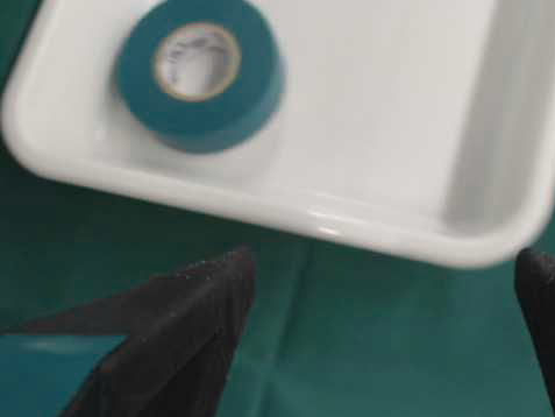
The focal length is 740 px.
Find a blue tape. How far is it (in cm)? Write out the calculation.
Position in the image: (211, 125)
Opposite edges: (129, 107), (272, 36)
Span in the image = sqrt((272 - 129)^2 + (107 - 36)^2) = 160 px
Real span ≈ 6.8 cm
Distance = focal length * real span / span in the image = 740 * 6.8 / 160 = 31.4 cm
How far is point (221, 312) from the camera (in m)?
0.141
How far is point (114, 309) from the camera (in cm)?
11.7
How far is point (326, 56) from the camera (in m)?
0.338
